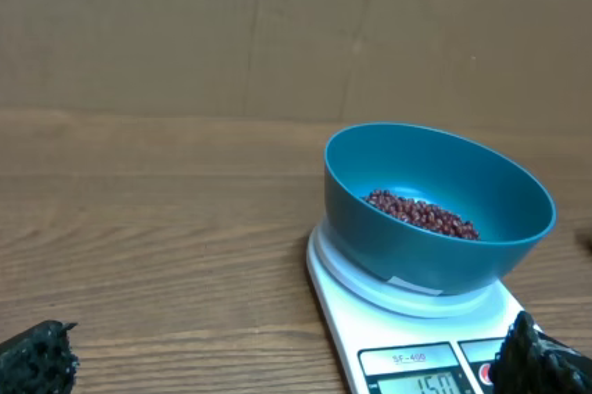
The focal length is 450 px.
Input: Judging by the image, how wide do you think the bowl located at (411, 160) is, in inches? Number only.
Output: 5.3
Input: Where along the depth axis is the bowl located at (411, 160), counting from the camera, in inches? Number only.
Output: 16.1
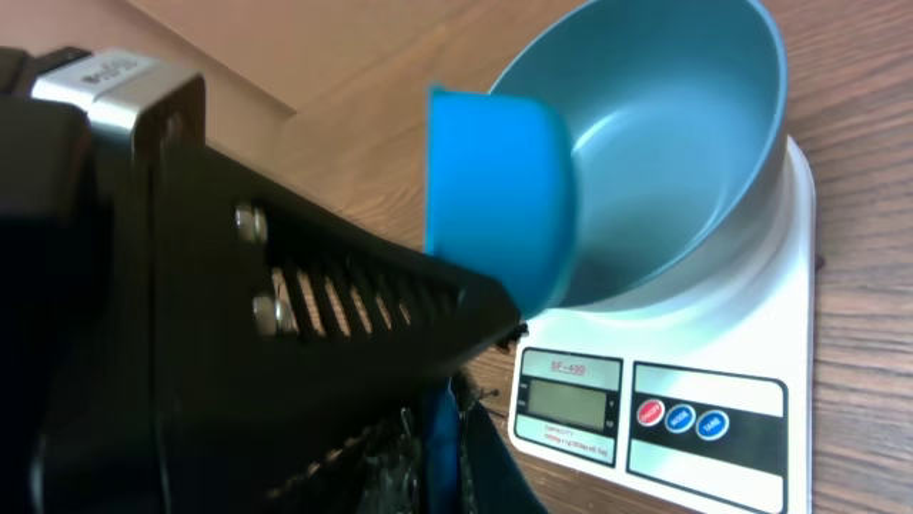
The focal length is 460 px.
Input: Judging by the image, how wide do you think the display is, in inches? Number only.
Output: 0.8
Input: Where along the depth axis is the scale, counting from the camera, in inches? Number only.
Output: 9.0
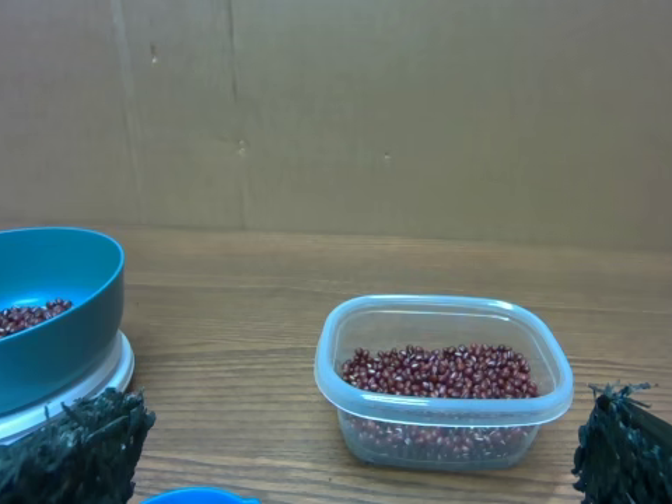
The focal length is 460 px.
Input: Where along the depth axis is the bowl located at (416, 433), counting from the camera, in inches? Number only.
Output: 10.4
